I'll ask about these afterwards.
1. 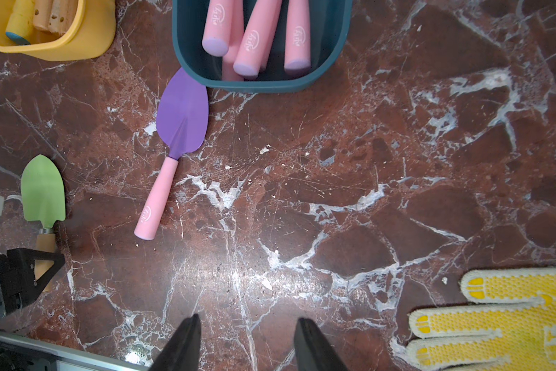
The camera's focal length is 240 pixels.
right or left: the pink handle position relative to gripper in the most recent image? left
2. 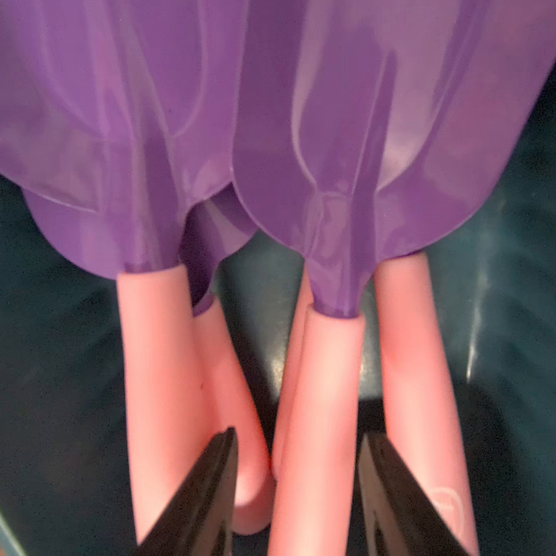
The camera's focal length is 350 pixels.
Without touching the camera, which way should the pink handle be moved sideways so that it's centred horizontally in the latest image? left
